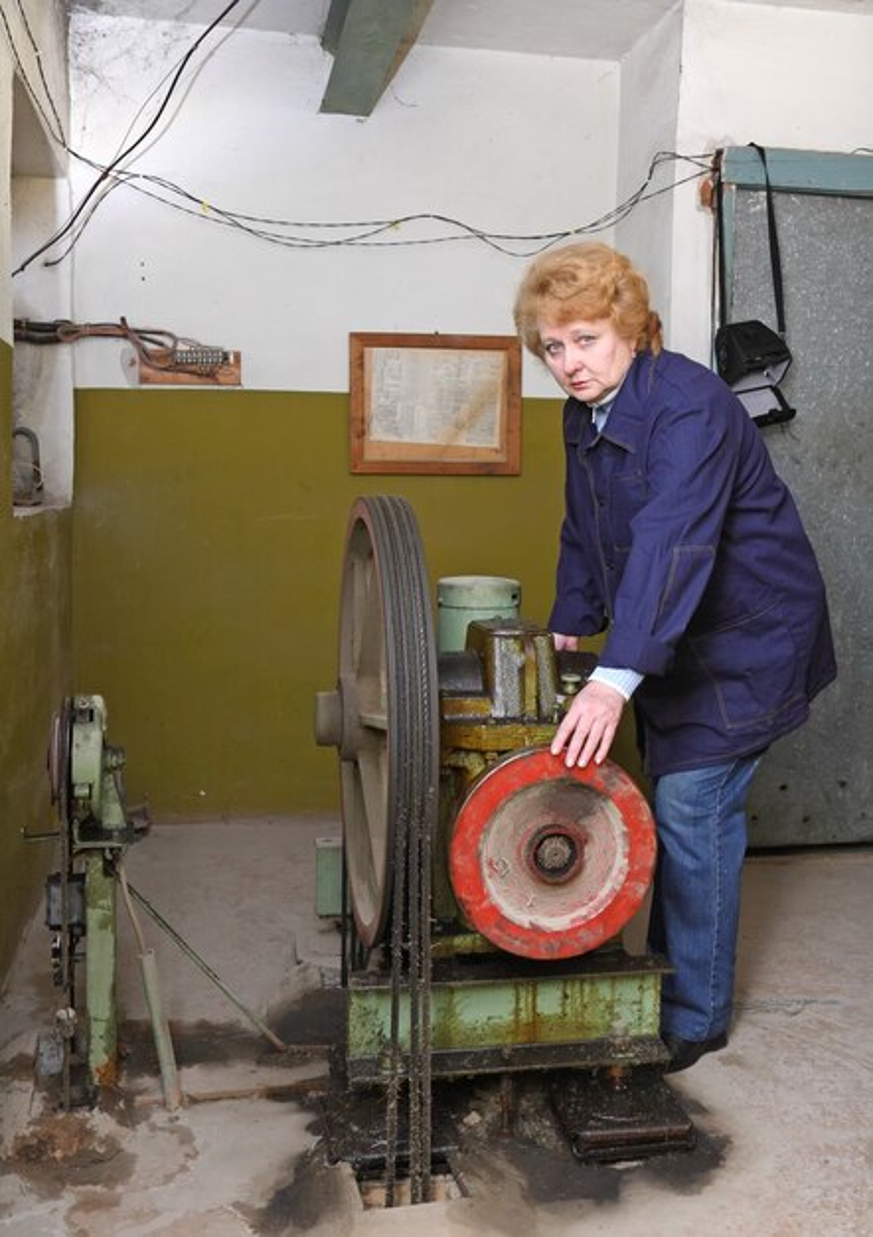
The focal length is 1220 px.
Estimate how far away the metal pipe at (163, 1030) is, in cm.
238.1
